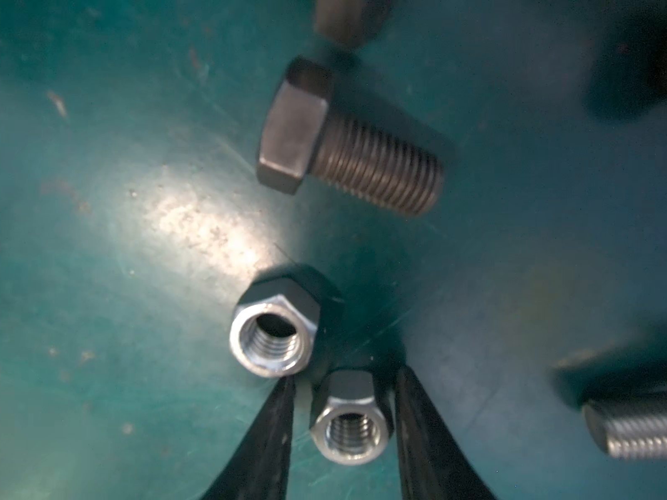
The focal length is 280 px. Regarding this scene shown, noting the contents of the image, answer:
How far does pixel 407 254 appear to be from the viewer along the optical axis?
0.08 m

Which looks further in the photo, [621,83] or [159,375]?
[159,375]

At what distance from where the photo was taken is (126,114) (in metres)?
0.07

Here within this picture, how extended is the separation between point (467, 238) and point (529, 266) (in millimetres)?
21

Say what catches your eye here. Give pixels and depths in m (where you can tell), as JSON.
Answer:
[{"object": "larger silver nut", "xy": [270, 336], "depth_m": 0.089}, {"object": "silver screw", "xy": [666, 430]}, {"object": "dark screw", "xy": [341, 147], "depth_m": 0.058}, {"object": "small silver nut", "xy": [350, 426], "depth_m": 0.093}]

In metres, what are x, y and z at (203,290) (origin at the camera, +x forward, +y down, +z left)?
(0.086, 0.011, 0.040)

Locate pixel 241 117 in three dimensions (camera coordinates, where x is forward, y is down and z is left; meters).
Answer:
(0.072, -0.032, 0.024)

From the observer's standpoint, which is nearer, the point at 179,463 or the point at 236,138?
the point at 236,138

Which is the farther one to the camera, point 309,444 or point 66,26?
point 309,444

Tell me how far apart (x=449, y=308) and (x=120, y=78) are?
0.353 feet

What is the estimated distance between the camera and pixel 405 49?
0.07 meters

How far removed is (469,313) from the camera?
8.7 cm

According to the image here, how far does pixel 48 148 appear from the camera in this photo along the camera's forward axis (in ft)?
0.25

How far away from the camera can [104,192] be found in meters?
0.08

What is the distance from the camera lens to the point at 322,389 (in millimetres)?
91

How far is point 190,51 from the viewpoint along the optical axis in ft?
0.22

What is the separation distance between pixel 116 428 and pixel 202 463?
0.03m
